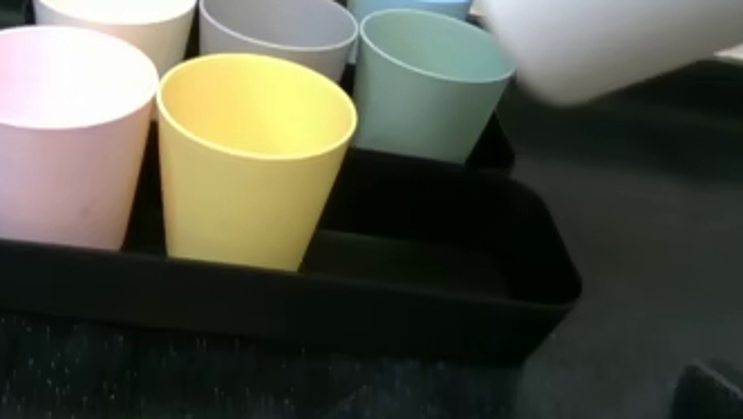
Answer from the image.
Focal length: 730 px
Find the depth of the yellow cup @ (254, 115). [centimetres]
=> about 30.4 centimetres
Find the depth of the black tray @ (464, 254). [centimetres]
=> about 35.4 centimetres
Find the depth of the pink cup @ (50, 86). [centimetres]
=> about 29.2 centimetres
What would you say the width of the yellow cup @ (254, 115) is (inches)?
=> about 2.5 inches
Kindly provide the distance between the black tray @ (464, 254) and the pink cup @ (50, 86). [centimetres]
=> about 20.6 centimetres
